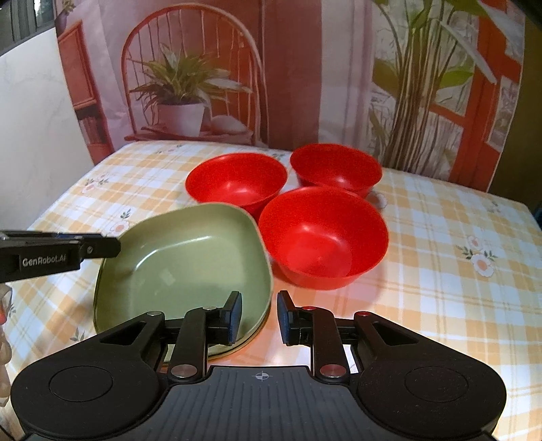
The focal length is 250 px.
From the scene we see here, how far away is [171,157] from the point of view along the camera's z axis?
0.452 meters

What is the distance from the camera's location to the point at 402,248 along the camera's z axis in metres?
0.260

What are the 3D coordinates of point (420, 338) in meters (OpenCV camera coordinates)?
(0.051, 0.032, 0.065)

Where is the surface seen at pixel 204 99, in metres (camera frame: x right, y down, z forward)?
(-0.128, -0.315, 0.512)

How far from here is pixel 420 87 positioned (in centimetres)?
32.2

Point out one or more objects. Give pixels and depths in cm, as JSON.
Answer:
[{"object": "green squarish plate", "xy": [183, 258], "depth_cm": 21.2}]

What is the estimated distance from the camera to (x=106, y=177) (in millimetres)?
427

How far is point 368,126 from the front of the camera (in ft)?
1.402

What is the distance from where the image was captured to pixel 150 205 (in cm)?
34.6

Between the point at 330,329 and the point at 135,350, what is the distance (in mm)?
62

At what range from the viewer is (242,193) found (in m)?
0.330

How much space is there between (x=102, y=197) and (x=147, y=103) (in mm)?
351

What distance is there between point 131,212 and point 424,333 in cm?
39.3

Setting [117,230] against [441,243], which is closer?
[441,243]

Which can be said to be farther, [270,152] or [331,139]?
[331,139]

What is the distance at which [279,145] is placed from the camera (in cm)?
54.5

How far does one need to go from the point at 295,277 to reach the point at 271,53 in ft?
1.403

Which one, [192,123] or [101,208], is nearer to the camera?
[101,208]
